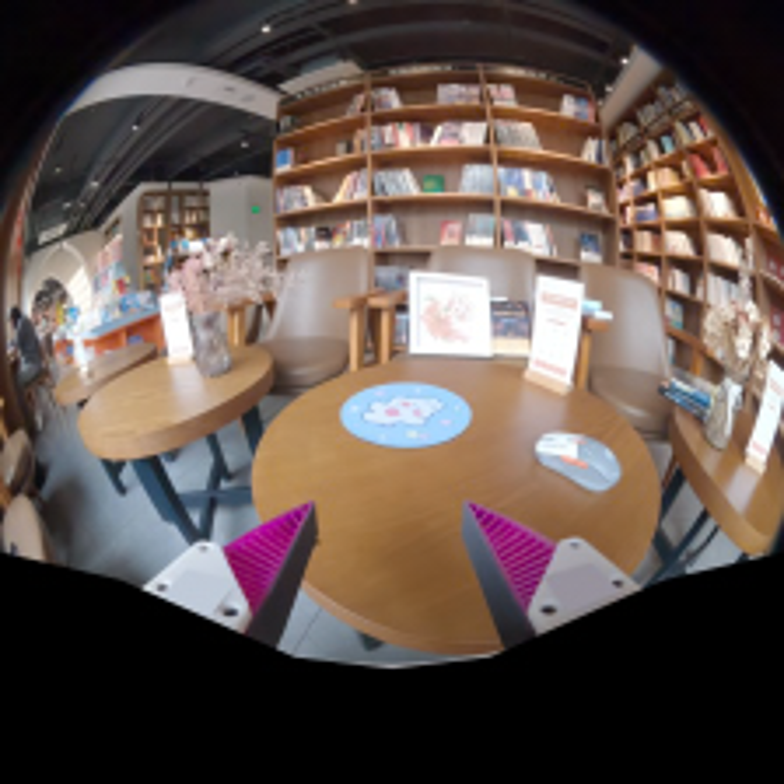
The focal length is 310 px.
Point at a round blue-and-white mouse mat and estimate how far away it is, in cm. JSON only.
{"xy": [407, 414], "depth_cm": 47.4}
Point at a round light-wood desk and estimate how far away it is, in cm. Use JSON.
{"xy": [393, 502], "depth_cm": 30.8}
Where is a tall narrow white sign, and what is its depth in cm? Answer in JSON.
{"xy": [554, 330], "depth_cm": 53.1}
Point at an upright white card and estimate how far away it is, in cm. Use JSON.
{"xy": [176, 327], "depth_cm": 71.9}
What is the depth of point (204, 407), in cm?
48.3
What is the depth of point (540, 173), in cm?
141.2
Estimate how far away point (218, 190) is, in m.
4.24
